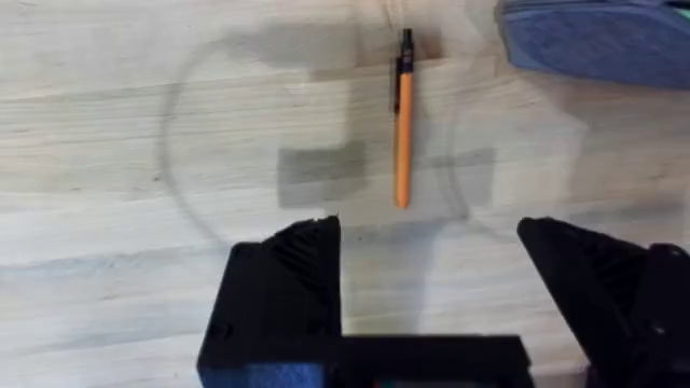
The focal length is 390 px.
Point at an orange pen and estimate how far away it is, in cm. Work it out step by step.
Location: (405, 59)
Edge pixels: (401, 207), (405, 29)
Size in the image = √((405 − 401)² + (207 − 29)²) = 178 px
True size ≈ 14.5 cm
Depth = focal length × true size / size in the image = 390 × 14.5 / 178 = 31.8 cm
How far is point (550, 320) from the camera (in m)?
0.394
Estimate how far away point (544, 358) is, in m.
0.405
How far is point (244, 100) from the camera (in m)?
0.321
